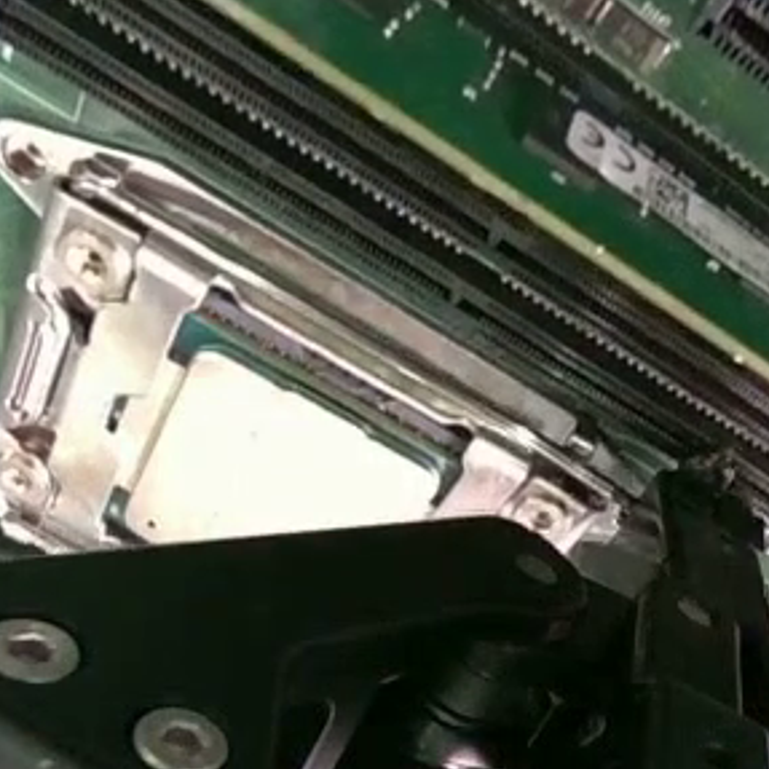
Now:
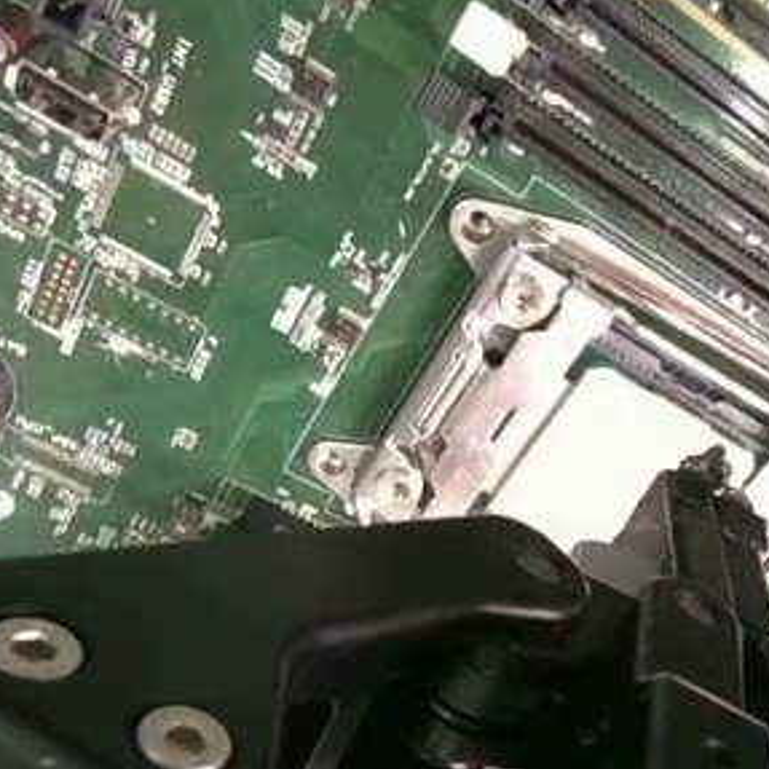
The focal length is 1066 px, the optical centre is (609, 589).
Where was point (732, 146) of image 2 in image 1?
[320, 60]
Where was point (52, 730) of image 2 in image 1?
on the gripper
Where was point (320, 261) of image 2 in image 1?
out of view
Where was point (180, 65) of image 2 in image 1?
out of view
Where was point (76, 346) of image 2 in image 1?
out of view
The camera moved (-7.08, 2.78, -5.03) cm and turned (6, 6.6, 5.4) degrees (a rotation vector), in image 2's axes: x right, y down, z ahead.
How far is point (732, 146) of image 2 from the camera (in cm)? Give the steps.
Match in image 1: (320, 60)
Lens distortion: small
Corrected for the turn = (320, 60) rotated by (-6, -6.6, -5.4) degrees = (156, 209)
Shift in x = 156 − 732 = -576 px
Pixels from centre = 156 − 609 = -453 px
Depth = (focal length × move right − pixels from centre × move ahead) / shift = (1066 × (-7.08) − (-453) × (-5.03)) / (-576) = (-7547.28 − 2278.59) / (-576) = -9825.87 / (-576) = 17.1 cm
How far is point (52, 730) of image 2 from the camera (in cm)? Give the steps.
Match in image 1: it moves with the camera, so can't triangulate
Depth by eye ≈ 6.9 cm
